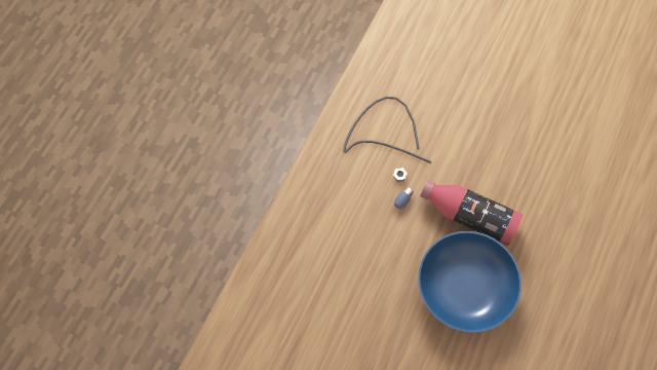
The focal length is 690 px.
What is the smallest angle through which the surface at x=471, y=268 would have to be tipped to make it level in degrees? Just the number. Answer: 1
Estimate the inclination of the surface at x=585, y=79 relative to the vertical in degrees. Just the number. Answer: 90
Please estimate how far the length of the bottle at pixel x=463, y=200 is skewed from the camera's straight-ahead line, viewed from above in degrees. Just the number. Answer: 58
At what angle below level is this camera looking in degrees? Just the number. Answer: 69
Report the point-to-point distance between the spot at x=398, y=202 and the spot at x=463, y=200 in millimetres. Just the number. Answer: 104
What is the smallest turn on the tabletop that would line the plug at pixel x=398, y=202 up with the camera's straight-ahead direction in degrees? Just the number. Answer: 43
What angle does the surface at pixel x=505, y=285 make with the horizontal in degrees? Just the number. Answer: 41
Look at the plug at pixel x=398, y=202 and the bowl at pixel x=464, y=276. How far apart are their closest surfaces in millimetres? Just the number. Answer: 84
